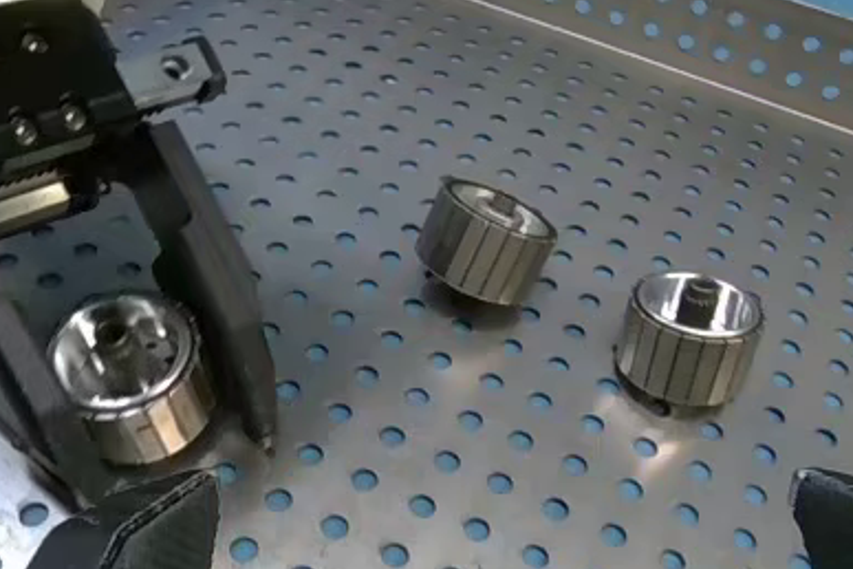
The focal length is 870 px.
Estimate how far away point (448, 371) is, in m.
0.236
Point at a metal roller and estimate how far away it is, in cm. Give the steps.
Position in the image: (488, 241)
Edge pixels: (428, 216), (538, 271)
Apparent size = sqrt((538 - 428)**2 + (271 - 216)**2) = 123 px
Actual size ~ 3.5 cm
Distance = focal length * actual size / apparent size = 870 * 3.5 / 123 = 24.8 cm
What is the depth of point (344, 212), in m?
0.273
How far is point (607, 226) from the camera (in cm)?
28.4
